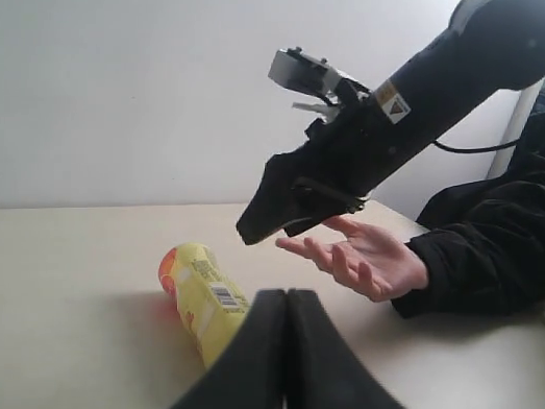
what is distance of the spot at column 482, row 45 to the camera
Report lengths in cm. 32.6
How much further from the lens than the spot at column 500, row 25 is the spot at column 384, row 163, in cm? 6.2
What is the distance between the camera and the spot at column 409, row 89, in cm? 35.4
